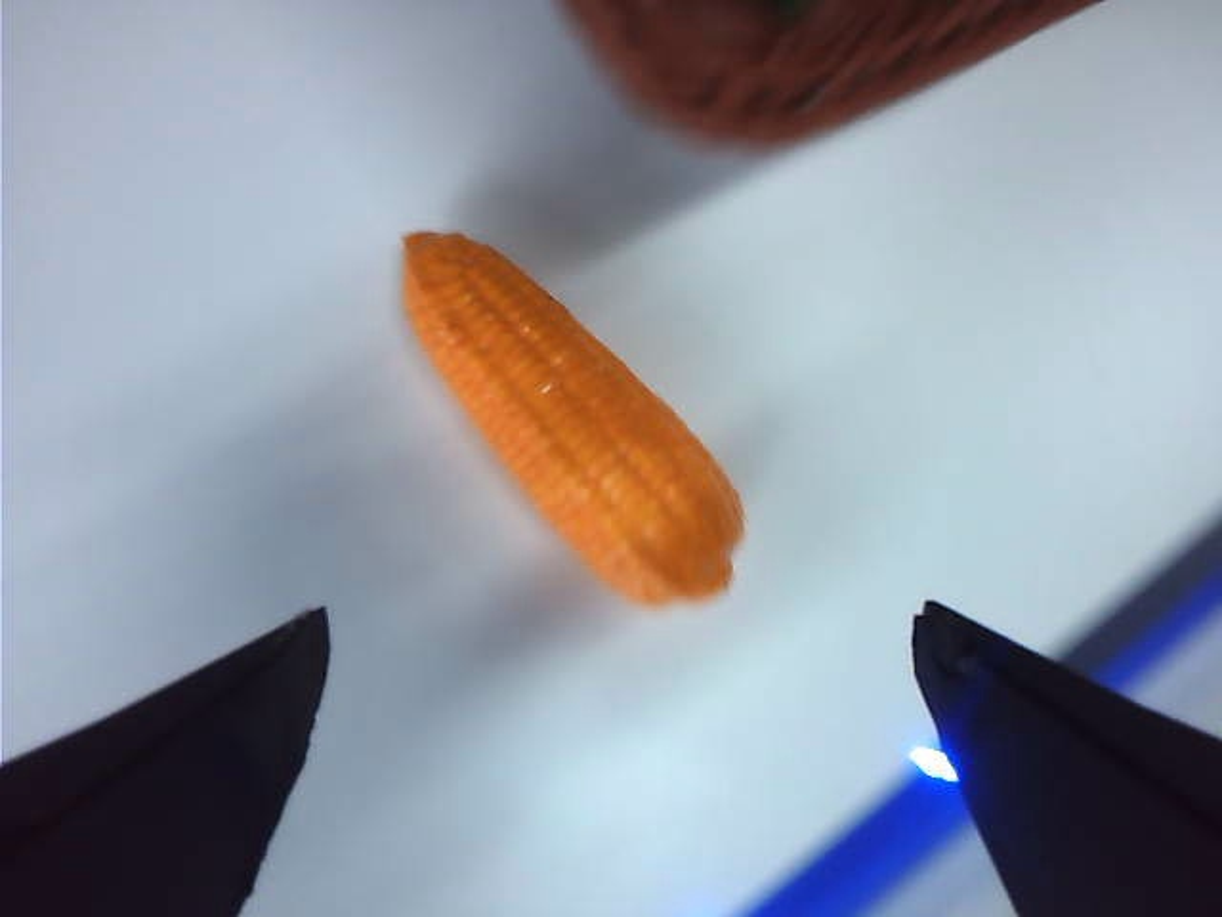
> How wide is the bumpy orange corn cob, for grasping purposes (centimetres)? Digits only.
4.2
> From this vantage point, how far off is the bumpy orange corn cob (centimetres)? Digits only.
22.0
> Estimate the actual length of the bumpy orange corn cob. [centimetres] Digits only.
13.5
